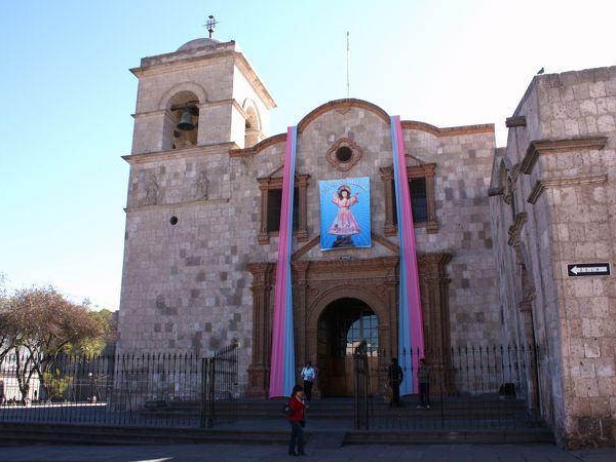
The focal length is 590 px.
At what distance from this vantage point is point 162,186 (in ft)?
69.8

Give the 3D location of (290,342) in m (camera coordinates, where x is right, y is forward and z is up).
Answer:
(-0.55, 18.04, -3.40)

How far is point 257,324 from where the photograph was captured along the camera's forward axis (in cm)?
1873

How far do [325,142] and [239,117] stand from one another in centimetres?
390

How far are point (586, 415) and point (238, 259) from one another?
492 inches

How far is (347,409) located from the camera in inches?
599

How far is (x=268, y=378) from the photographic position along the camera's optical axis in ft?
59.6

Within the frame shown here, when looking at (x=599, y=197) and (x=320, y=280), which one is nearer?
(x=599, y=197)

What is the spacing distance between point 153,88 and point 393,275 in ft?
39.3

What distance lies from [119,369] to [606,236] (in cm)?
1747

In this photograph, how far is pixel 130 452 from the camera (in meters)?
10.9

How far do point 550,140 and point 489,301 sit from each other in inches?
323

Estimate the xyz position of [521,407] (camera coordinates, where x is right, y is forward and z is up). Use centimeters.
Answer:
(502, 1401, -415)

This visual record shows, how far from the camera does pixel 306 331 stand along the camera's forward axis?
1841 centimetres

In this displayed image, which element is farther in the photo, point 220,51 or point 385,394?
point 220,51

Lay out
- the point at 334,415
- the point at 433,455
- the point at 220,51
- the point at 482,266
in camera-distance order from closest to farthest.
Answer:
the point at 433,455, the point at 334,415, the point at 482,266, the point at 220,51

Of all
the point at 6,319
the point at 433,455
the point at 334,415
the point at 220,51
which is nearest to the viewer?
the point at 433,455

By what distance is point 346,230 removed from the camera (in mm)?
18803

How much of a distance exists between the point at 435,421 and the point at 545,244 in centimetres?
544

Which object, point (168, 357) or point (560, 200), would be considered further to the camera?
point (168, 357)

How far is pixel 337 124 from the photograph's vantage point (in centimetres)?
2016

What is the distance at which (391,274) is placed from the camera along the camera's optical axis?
708 inches

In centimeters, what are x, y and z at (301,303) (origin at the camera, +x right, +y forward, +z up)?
(-21, 1862, -228)
